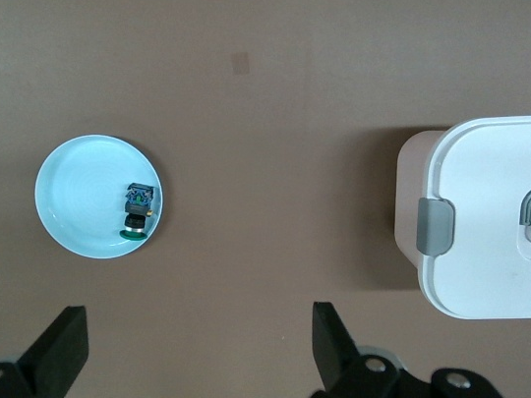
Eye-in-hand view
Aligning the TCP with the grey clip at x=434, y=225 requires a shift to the right.
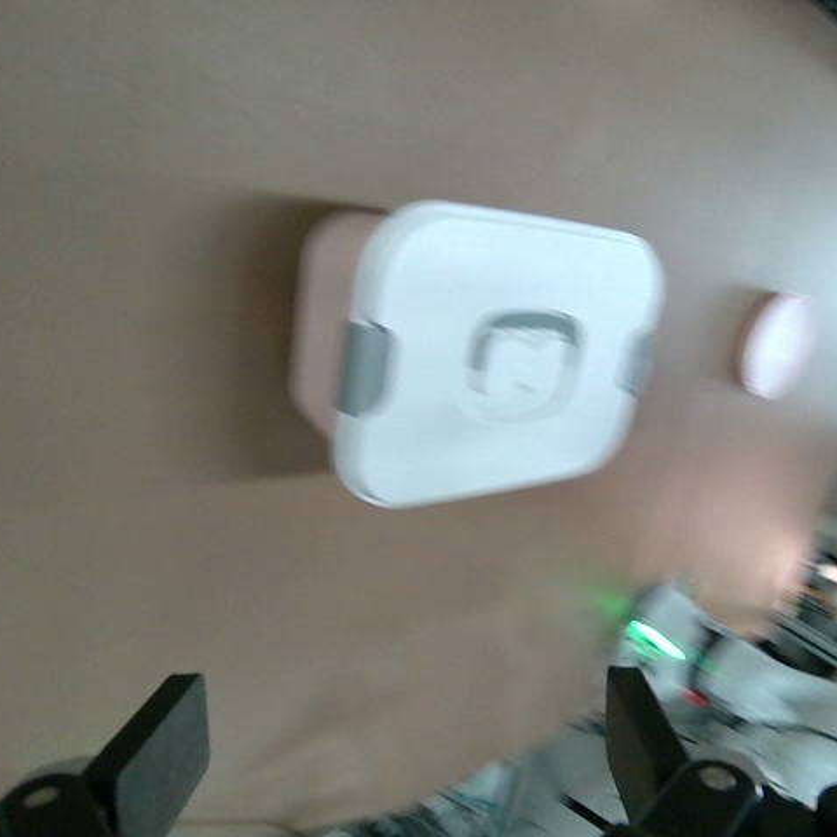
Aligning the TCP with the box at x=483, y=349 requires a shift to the right.
